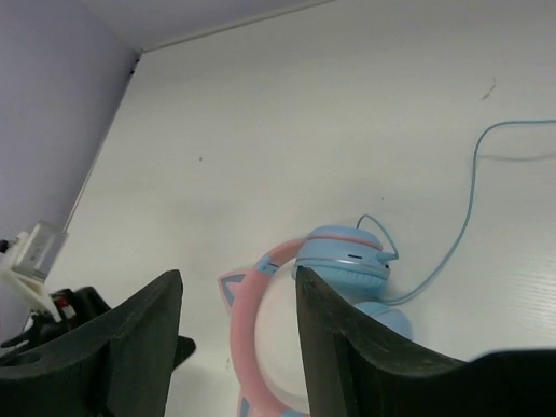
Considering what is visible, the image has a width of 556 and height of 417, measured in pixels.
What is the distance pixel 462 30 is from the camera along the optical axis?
1.577 ft

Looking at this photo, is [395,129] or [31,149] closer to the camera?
[395,129]

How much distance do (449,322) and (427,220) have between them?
9.7 cm

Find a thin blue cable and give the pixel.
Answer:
(472, 192)

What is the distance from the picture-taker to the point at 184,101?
0.701 metres

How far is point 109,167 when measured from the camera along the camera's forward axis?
74.0 centimetres

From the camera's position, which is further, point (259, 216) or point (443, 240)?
point (259, 216)

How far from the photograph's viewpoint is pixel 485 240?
0.373 meters

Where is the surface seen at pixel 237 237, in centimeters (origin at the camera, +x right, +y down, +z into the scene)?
(-5.0, 3.6, 51.8)

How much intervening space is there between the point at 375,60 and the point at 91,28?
0.592m

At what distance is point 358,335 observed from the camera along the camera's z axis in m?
0.086

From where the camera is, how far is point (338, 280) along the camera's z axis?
1.137 ft

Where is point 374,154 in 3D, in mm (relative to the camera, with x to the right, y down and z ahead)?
(104, -58, 469)

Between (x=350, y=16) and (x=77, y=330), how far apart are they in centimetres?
58.8

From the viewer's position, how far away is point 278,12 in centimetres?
67.6

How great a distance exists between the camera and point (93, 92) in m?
0.834

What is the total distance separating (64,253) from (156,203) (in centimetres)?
21.4

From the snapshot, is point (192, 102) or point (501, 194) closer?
point (501, 194)
